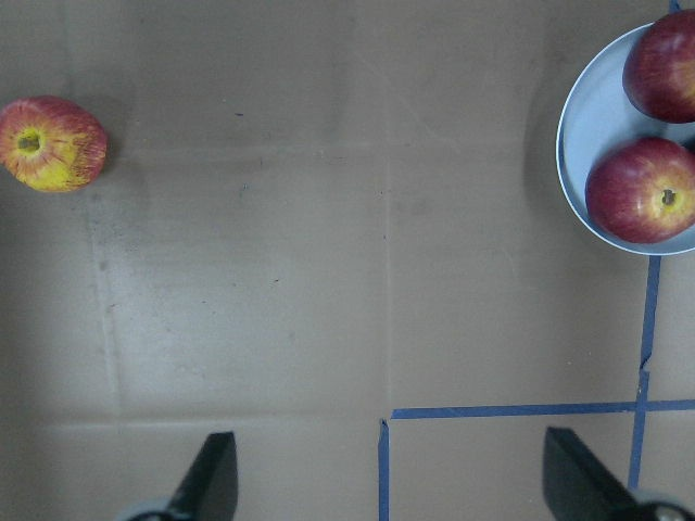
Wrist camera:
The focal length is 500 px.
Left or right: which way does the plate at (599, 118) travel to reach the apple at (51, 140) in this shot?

left

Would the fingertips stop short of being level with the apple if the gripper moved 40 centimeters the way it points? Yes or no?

no

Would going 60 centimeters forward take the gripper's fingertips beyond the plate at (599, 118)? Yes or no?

yes

